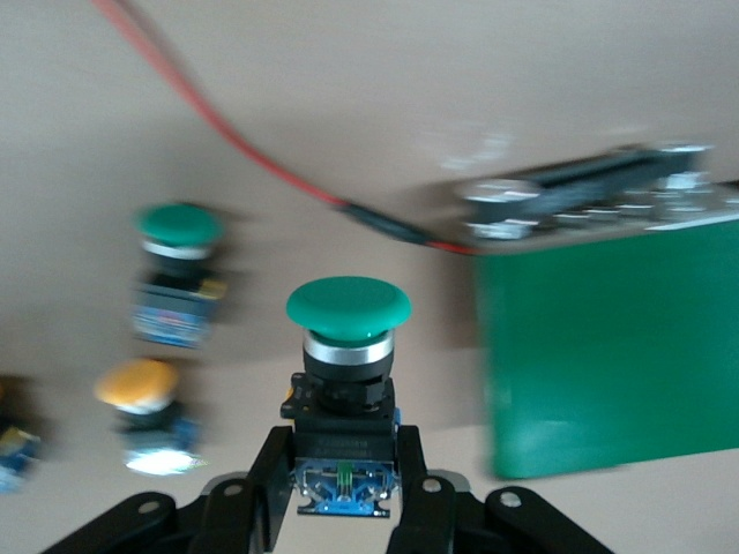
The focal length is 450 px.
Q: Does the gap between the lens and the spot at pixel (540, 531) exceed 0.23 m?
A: no
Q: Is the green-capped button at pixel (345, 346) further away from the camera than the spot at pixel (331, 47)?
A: no
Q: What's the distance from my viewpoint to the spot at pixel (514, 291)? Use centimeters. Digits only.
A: 21.1
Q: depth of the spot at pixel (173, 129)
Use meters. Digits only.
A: 0.236
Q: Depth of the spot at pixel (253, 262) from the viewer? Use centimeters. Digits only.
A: 27.2
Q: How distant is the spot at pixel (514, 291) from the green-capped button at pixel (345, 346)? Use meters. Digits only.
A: 0.111
